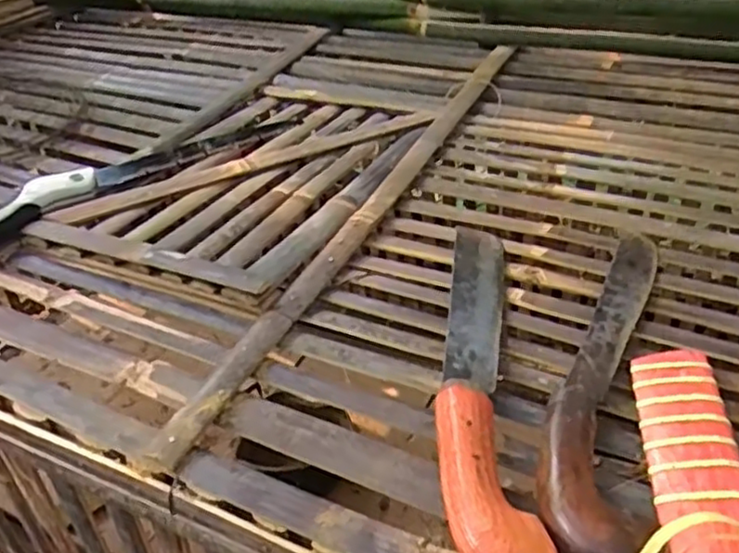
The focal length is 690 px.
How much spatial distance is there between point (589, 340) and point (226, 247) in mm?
348

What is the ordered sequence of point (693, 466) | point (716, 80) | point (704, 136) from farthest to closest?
point (716, 80), point (704, 136), point (693, 466)

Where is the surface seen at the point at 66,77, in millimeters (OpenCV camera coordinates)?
(-527, -346, 1199)

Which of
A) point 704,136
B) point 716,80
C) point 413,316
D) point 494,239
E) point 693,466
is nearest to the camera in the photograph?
point 693,466

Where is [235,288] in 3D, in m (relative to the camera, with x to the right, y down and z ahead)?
(-0.117, 0.010, 0.602)

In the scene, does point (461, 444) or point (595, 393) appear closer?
point (461, 444)

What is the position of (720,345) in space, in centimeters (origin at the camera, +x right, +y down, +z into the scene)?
(28.8, 5.7, 56.5)

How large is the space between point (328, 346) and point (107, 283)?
0.241 meters

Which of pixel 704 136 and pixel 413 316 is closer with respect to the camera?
pixel 413 316

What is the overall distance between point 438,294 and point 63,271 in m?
0.375

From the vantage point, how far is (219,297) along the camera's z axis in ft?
2.017

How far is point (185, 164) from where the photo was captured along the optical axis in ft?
2.710

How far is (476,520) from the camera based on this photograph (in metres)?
0.400

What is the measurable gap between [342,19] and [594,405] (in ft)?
2.885

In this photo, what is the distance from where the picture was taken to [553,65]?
103.8 centimetres

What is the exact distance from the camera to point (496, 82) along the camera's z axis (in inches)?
38.56

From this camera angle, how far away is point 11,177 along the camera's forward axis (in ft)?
2.838

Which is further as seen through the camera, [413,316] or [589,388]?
[413,316]

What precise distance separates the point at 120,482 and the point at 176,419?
2.35 inches

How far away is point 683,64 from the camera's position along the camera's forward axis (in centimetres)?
100.1

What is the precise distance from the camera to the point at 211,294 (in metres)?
0.619

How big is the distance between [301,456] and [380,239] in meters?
0.264

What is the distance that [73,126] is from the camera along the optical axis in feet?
3.103
